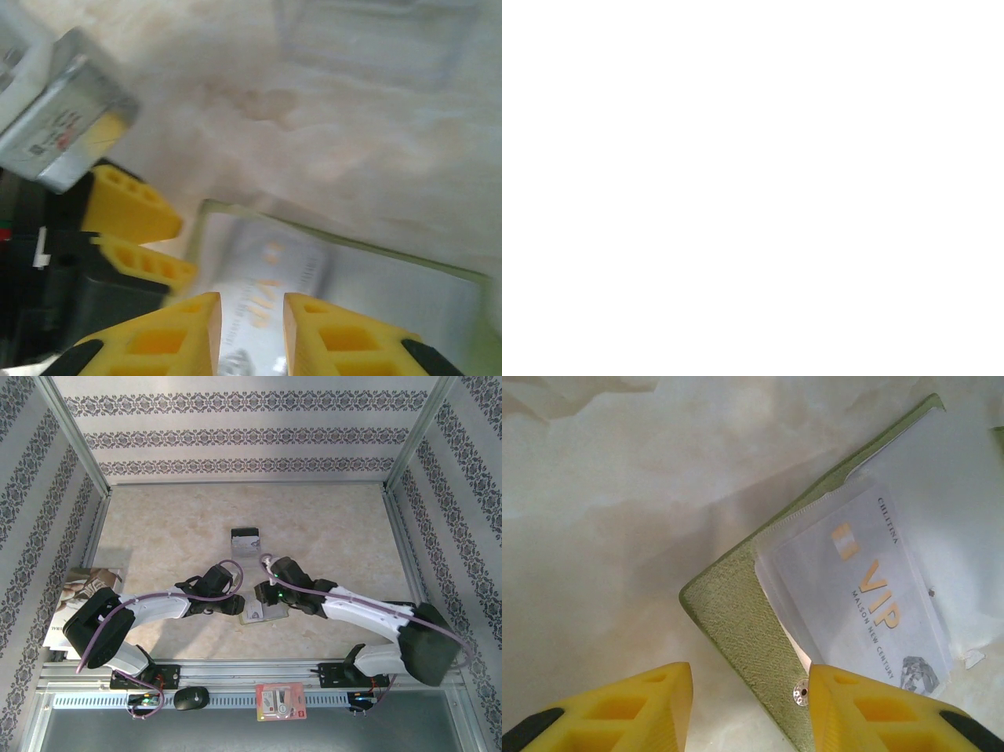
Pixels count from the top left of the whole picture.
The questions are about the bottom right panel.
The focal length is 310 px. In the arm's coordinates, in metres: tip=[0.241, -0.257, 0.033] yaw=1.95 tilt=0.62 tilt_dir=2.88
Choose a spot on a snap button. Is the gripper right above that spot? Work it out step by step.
Snap button: at (800, 692)
Spot straight below the gripper: (733, 665)
Error right in the image ≈ 0.027 m
Error up in the image ≈ -0.013 m
Image right, in the arm's axes = (cos(yaw), sin(yaw)) = (cos(1.95), sin(1.95)) = (-0.370, 0.929)
Image up, in the arm's axes = (-sin(yaw), cos(yaw)) = (-0.929, -0.370)
Move = error right * image right + error up * image up = 0.027 * (-0.370, 0.929) + (-0.013) * (-0.929, -0.370) = (0.002, 0.030) m
Target = tip + move = (0.241, -0.257) + (0.002, 0.030) = (0.243, -0.227) m
Distance to move = sqrt(0.002^2 + 0.030^2) = 0.030 m
Lined up (within 0.02 m)? 0.030 >= 0.02, so no
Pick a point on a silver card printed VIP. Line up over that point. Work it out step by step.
Silver card printed VIP: at (871, 595)
Spot straight below the gripper: (733, 665)
Error right in the image ≈ 0.051 m
Error up in the image ≈ 0.024 m
Image right, in the arm's axes = (cos(yaw), sin(yaw)) = (cos(1.95), sin(1.95)) = (-0.370, 0.929)
Image up, in the arm's axes = (-sin(yaw), cos(yaw)) = (-0.929, -0.370)
Move = error right * image right + error up * image up = 0.051 * (-0.370, 0.929) + 0.024 * (-0.929, -0.370) = (-0.041, 0.038) m
Target = tip + move = (0.241, -0.257) + (-0.041, 0.038) = (0.200, -0.219) m
Distance to move = sqrt((-0.041)^2 + 0.038^2) = 0.056 m
Lined up already (within 0.02 m)? 0.056 >= 0.02, so no
